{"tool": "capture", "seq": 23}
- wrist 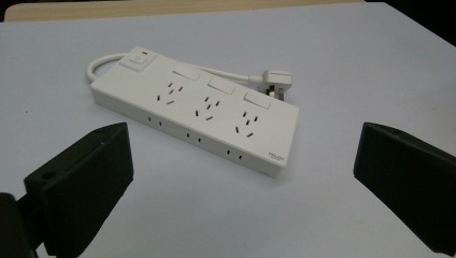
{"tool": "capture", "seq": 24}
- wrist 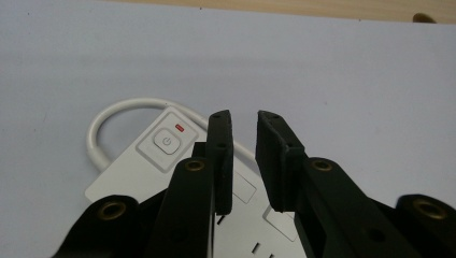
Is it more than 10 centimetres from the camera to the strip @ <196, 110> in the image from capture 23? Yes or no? yes
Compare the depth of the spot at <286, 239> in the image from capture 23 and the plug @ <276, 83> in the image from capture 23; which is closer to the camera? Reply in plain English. Should be the spot at <286, 239> in the image from capture 23.
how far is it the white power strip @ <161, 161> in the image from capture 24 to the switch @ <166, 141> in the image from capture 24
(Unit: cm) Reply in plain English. I get 1.5 centimetres.
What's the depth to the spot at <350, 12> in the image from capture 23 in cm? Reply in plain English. The spot at <350, 12> in the image from capture 23 sits about 52.0 centimetres away.
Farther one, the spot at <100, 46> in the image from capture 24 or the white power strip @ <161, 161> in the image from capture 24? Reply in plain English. The spot at <100, 46> in the image from capture 24 is farther.
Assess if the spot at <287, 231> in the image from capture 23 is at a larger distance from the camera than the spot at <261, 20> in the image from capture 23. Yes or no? no
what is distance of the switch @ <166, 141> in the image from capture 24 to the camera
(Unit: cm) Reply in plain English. That's 16.6 centimetres.
